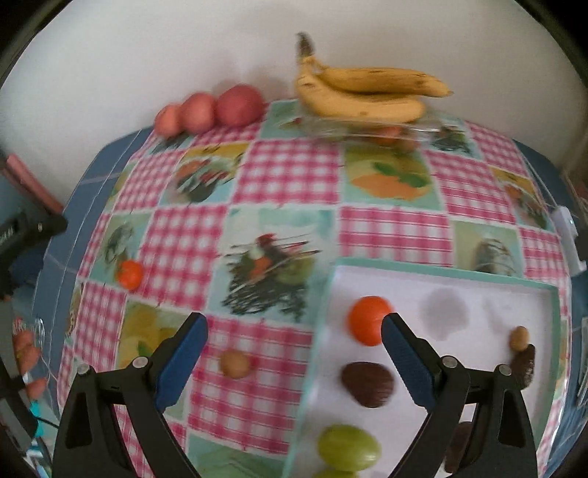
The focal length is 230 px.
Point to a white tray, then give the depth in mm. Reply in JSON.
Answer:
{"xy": [422, 272], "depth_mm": 170}

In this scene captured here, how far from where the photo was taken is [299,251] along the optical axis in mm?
217

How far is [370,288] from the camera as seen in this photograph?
189 millimetres

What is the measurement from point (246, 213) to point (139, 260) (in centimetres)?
15.8

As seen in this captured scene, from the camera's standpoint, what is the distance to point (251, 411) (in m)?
0.160

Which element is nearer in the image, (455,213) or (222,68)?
(455,213)

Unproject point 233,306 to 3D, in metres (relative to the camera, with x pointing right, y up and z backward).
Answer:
(-0.056, -0.051, -0.204)

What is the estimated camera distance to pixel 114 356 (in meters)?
0.192

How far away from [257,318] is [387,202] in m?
0.173

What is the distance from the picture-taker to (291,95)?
0.344m

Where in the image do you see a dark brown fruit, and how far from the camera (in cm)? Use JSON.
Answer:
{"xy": [367, 382], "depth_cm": 13.7}

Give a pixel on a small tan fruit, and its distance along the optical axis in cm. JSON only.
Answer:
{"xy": [235, 364], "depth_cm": 16.2}

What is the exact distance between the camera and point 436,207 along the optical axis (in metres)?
0.207

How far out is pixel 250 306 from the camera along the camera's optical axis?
0.662ft

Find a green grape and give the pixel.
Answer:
[348,452]

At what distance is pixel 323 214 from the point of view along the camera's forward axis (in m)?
0.226

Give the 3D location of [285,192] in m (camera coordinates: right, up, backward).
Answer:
(-0.008, 0.067, -0.243)

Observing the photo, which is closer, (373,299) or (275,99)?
(373,299)

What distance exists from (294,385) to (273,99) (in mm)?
445

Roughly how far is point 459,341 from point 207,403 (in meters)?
0.241

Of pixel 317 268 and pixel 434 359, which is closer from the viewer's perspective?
pixel 434 359
